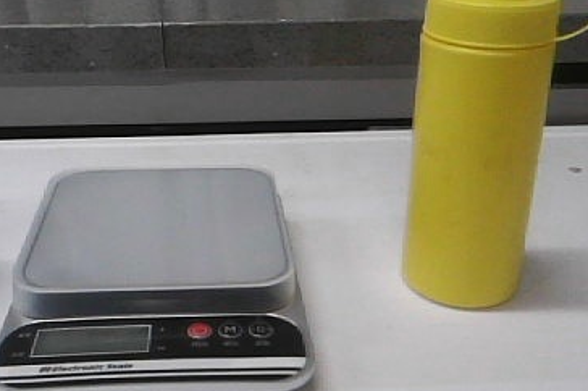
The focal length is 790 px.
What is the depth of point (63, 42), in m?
0.629
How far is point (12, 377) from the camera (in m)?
0.351
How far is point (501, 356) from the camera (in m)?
0.391
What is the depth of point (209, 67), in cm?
64.5
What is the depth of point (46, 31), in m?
0.626
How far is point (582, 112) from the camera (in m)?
0.682
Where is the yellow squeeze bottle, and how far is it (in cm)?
(490, 36), 36.9 cm
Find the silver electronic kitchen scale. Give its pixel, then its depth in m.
(104, 317), 0.385 m
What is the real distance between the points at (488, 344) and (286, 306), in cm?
10.4
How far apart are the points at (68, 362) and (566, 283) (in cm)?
28.1
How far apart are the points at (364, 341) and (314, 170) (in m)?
0.223
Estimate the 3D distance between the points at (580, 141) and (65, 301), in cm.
46.1
